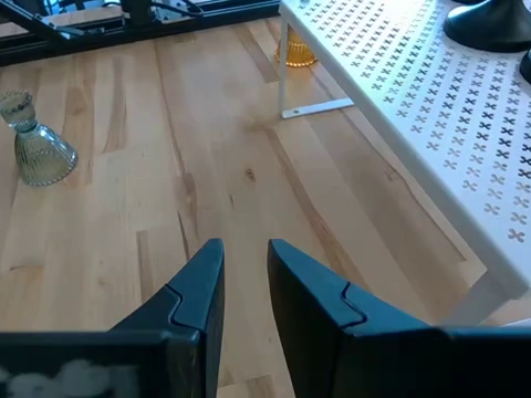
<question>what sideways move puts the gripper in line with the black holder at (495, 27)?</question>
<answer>Right: 19.5 cm</answer>
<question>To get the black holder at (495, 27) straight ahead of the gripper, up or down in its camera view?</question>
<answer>Up</answer>
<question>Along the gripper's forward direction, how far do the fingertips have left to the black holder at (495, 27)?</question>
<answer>19.9 cm</answer>
